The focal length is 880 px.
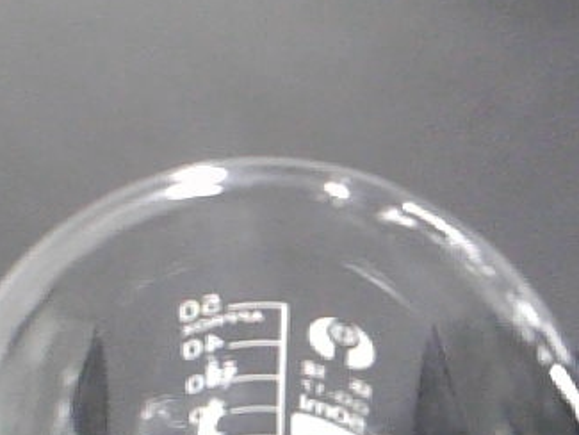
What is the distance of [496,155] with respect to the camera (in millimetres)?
197

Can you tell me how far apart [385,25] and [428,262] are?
5.13 inches

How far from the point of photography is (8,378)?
0.097m

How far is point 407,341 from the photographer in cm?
11.5

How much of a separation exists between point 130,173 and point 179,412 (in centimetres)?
7.8

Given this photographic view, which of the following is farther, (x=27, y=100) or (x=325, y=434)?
(x=27, y=100)

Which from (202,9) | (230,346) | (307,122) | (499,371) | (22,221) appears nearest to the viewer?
(499,371)

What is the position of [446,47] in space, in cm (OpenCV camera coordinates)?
(3.9, -4.3, 22.1)

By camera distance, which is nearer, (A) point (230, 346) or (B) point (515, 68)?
(A) point (230, 346)

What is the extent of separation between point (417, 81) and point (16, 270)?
0.103 m

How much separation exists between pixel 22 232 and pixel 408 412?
95 millimetres

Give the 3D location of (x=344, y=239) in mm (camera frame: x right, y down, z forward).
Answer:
(7, 3, 112)

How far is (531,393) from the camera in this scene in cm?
9.6

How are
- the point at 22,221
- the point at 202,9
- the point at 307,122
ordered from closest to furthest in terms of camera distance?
the point at 22,221, the point at 307,122, the point at 202,9

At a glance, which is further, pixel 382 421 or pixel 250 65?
pixel 250 65

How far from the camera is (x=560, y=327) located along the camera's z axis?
6.69 inches

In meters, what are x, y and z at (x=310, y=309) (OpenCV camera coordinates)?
(0.003, 0.012, 0.119)

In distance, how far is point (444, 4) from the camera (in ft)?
0.762

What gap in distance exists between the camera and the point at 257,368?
0.123 metres

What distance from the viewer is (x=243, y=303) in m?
0.120

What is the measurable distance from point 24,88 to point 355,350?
122mm

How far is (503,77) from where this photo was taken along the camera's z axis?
8.43 inches
